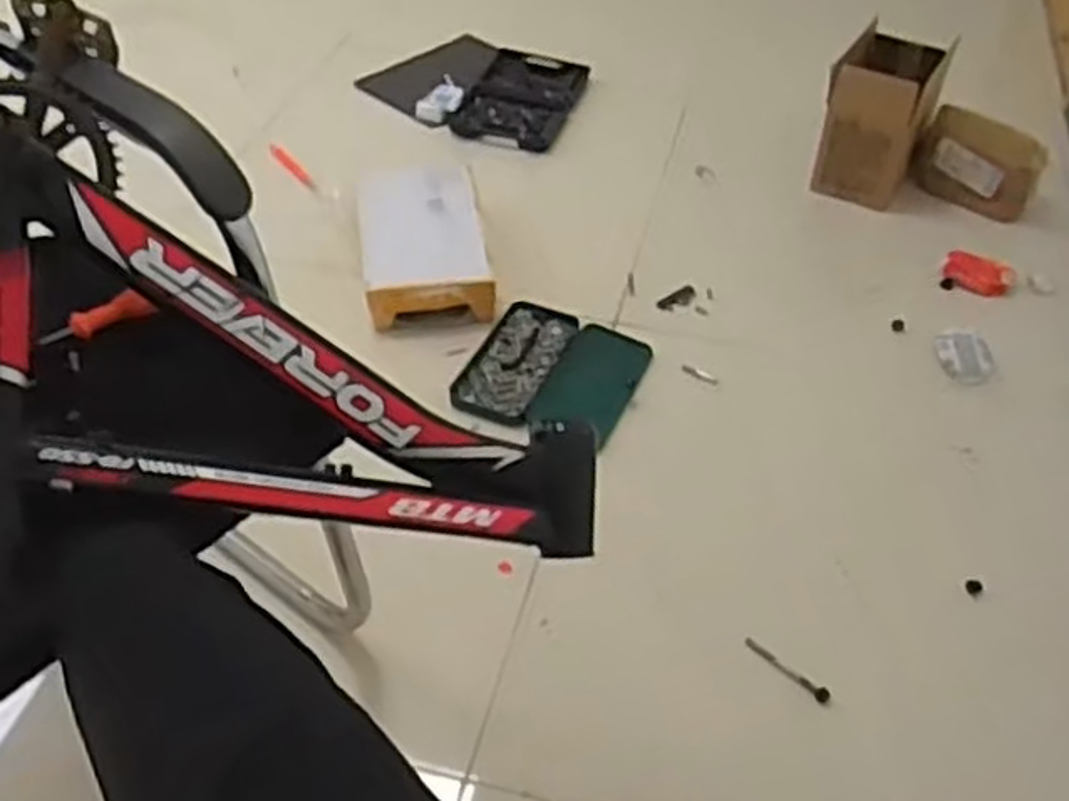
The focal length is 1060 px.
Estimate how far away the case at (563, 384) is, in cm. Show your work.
Endpoints: (474, 351), (630, 405)
Real span ≈ 25.0 cm
Span in the image = sqrt((630 - 474)^2 + (405 - 351)^2) = 165 px
Distance from the camera = focal length * real span / span in the image = 1060 * 25.0 / 165 = 160.6 cm
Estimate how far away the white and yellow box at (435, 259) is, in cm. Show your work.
Endpoints: (426, 166), (426, 316)
Real span ≈ 25.0 cm
Span in the image = 316 - 166 = 150 px
Distance from the camera = focal length * real span / span in the image = 1060 * 25.0 / 150 = 176.7 cm
